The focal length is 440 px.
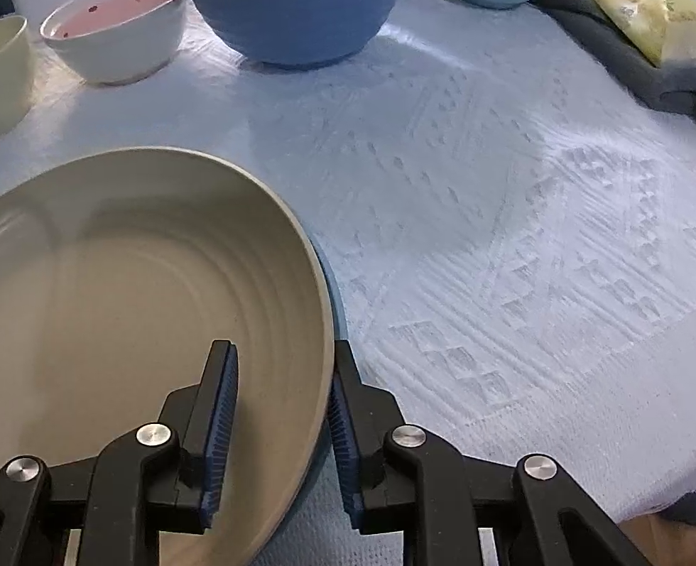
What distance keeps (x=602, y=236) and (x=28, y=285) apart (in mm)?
274

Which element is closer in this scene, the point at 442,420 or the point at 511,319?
the point at 442,420

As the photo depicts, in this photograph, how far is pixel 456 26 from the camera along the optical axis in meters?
0.308

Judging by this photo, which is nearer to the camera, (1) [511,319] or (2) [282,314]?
(2) [282,314]

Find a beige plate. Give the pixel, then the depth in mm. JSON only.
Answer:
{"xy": [100, 334], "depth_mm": 148}

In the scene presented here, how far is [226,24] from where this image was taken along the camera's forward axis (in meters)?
0.218

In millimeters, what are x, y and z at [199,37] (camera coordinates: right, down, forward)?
(-116, -200, 301)

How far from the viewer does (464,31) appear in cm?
30.3

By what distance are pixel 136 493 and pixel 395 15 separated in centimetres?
37.3

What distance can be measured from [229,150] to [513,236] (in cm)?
15.5

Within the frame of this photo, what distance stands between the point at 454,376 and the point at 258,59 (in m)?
0.223

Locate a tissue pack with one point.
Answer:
(653, 14)

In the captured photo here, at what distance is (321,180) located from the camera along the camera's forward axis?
213 mm

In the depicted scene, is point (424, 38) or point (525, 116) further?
point (424, 38)

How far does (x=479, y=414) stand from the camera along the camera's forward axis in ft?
0.502

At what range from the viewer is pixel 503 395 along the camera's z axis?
157mm

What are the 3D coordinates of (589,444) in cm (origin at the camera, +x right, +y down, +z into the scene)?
(9.6, 6.4, 14.4)

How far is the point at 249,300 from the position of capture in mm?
149

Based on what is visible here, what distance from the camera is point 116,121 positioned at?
0.793 feet
